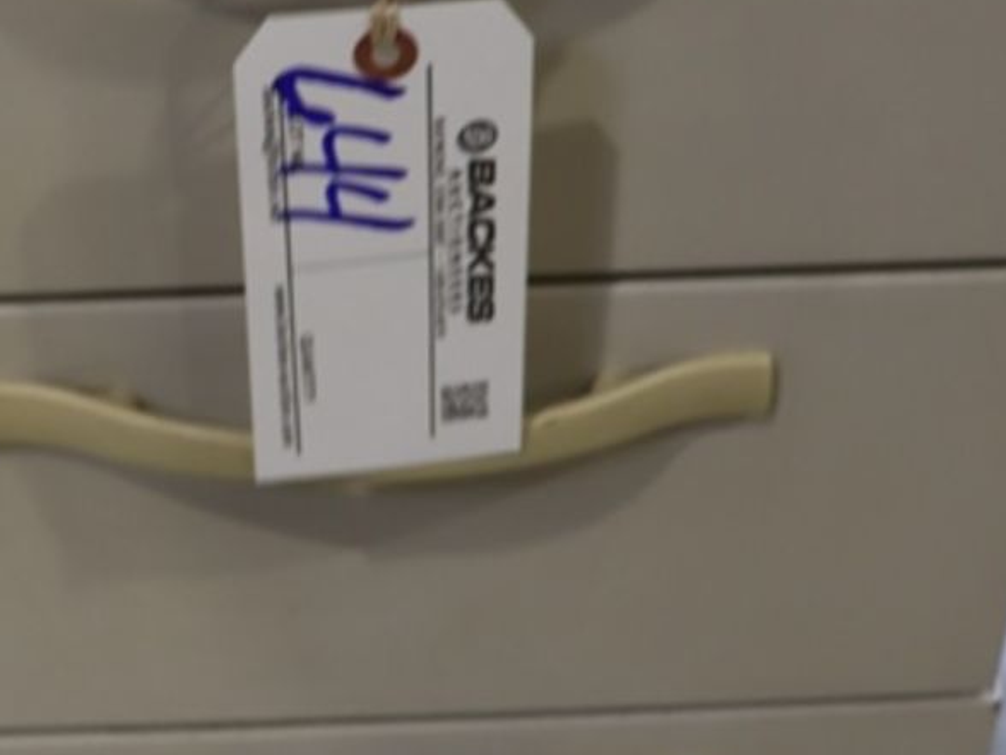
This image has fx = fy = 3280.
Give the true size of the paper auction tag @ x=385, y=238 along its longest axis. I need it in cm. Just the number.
12.2
